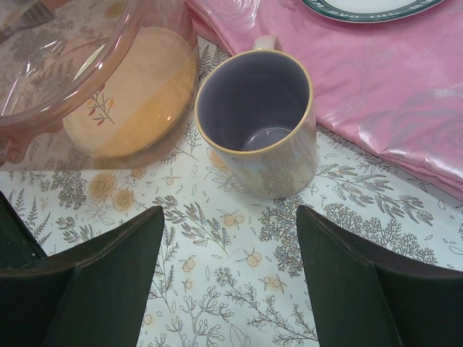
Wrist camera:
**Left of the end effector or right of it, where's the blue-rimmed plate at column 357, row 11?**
Right.

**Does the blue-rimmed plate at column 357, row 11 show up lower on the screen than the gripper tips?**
No.

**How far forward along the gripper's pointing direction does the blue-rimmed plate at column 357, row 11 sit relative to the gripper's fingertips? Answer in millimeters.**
274 mm.

